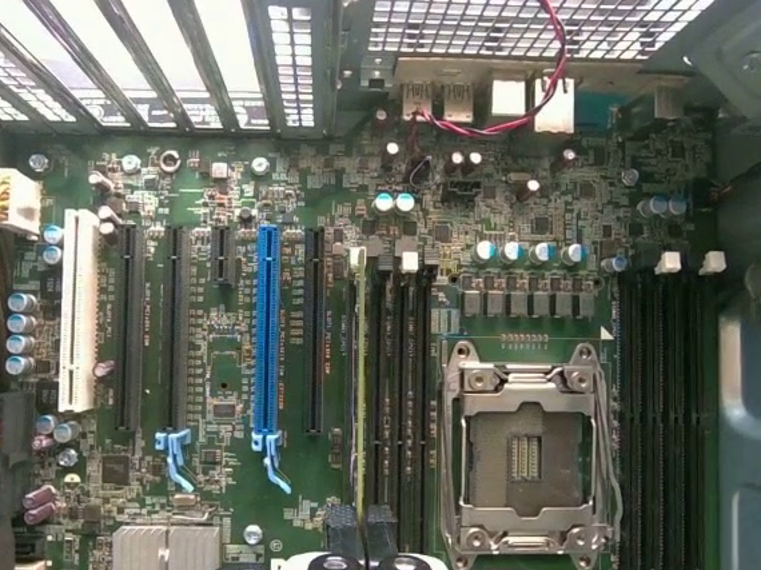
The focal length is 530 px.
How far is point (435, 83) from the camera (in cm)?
22.4
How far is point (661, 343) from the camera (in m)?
0.240
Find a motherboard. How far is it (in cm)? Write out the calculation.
Pixel: (411, 319)
Edge pixels: (12, 378), (714, 378)
Span in the image = 714 - 12 = 702 px
Physical span ≈ 31.9 cm
Distance from the camera = focal length * physical span / span in the image = 530 * 31.9 / 702 = 24.1 cm
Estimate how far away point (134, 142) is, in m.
0.239
